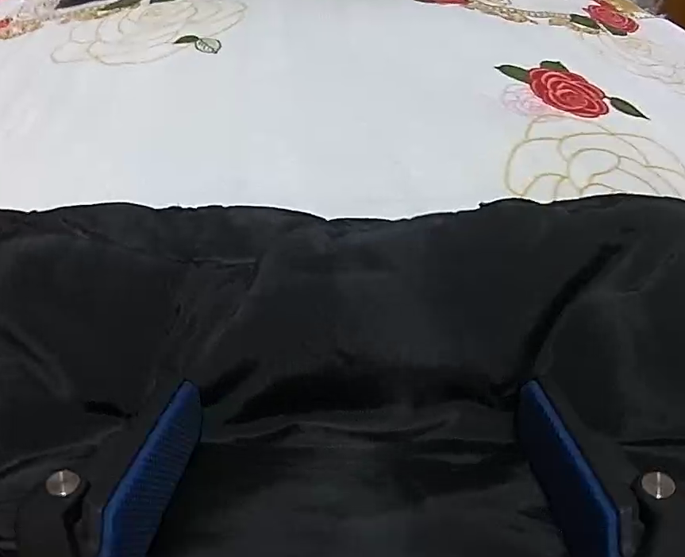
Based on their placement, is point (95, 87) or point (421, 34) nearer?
point (95, 87)

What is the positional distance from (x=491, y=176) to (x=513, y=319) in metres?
0.189

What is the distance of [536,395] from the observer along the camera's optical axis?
0.102 meters

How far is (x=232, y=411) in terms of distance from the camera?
0.119m

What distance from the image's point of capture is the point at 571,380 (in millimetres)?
117

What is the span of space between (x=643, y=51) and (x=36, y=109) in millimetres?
692

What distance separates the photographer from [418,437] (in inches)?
4.59

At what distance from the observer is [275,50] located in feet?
1.252

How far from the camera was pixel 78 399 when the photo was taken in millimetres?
131

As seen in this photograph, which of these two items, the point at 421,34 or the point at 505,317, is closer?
the point at 505,317

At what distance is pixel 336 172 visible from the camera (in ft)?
0.920

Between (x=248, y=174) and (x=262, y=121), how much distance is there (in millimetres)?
57

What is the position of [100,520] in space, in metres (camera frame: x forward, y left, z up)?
(0.063, 0.038, -0.038)

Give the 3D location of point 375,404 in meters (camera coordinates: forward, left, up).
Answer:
(0.120, -0.008, -0.032)

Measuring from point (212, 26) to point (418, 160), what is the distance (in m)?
0.265

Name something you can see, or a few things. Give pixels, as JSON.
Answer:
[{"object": "large black quilted jacket", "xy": [282, 309]}]

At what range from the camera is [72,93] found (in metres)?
0.323

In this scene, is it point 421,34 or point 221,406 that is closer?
point 221,406
